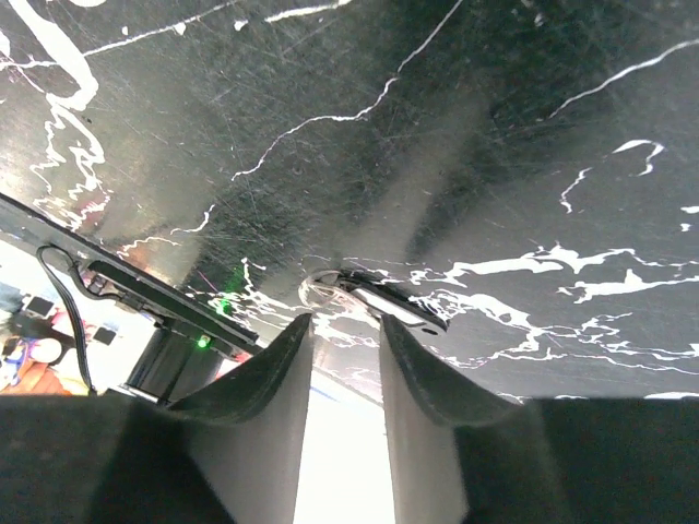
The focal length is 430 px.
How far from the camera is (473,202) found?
0.097 metres

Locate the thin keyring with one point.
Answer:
[326,286]

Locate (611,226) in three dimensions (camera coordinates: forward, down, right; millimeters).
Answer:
(88, -8, 54)

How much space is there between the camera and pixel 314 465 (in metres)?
0.602

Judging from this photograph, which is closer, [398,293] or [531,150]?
[531,150]

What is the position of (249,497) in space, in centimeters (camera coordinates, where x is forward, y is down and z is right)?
(6.1, 3.3, -1.5)

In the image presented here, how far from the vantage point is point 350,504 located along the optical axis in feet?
1.733

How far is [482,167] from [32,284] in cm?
67.0

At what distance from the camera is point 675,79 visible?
0.059m

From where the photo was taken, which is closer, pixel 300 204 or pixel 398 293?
pixel 300 204

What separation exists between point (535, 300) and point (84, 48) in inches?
5.28

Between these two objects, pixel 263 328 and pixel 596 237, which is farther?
pixel 263 328

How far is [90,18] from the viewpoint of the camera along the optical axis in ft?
0.292

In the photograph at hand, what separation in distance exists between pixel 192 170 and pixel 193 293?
0.517ft

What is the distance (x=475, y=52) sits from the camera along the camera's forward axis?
0.066 meters

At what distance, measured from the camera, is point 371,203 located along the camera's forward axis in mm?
112

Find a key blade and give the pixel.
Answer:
(395, 308)

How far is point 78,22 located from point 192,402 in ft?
0.276

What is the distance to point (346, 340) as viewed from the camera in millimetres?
239
